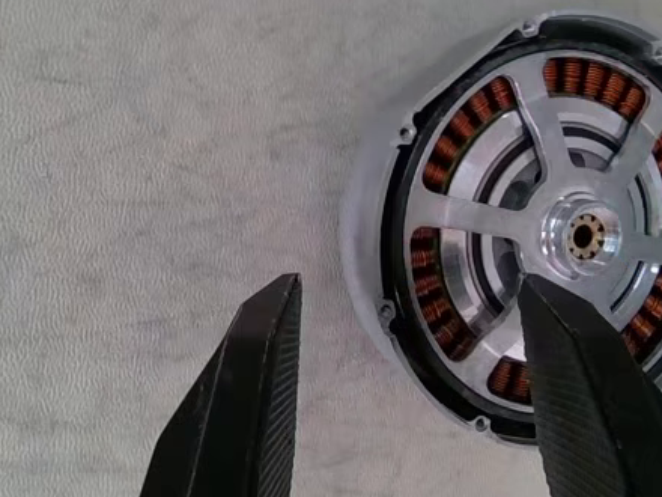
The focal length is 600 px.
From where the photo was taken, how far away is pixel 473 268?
0.387 feet

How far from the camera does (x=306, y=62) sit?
129 millimetres

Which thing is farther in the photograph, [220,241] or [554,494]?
[220,241]

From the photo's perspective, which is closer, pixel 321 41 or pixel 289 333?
pixel 289 333

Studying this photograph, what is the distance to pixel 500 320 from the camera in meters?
0.120

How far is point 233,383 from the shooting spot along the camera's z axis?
0.071 metres

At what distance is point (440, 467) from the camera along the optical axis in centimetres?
15.3

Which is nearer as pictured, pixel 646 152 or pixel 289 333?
pixel 289 333

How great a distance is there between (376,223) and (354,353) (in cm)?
3.4

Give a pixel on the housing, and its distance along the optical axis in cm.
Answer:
[555,232], 12.8 cm

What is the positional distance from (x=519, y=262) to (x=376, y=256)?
0.029 meters

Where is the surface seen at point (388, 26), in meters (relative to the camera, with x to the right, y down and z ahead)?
(0.013, -0.051, 0.133)

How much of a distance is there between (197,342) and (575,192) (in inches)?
3.53

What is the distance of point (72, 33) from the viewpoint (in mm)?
114

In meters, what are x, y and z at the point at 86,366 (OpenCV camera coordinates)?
(-0.050, 0.024, 0.123)

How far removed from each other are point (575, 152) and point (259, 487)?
0.347 feet

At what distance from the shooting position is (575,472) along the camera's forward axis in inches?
2.86

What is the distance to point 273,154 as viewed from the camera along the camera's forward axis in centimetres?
12.9
